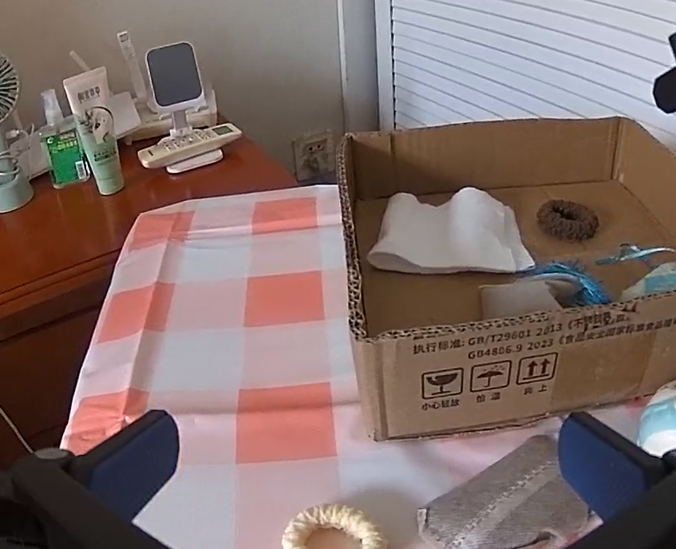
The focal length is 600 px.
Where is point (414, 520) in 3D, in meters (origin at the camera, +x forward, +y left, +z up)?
(0.272, -0.036, -0.120)

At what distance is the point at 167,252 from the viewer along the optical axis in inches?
18.75

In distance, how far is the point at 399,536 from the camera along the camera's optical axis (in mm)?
265

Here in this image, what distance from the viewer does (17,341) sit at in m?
0.578

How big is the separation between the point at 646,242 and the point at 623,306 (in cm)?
17.8

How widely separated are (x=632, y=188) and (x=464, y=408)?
295mm

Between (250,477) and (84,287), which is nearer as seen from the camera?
(250,477)

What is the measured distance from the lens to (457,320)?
0.359 metres

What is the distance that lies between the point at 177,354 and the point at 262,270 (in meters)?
0.103

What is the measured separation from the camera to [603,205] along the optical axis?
1.511 feet

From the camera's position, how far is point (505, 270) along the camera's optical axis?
381 mm

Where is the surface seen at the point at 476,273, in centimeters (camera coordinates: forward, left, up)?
(39.0, -9.2, 0.1)

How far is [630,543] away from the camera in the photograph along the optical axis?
2.47 inches

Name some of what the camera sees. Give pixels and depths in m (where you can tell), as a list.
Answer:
- cardboard box (567, 371): 0.285 m
- worktop (248, 347): 0.382 m
- blue tasselled pouch (655, 283)

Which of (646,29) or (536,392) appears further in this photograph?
(646,29)

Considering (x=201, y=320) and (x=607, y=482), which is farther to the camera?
(x=201, y=320)

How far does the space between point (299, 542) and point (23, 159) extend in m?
0.698

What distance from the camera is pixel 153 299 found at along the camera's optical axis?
0.426 m
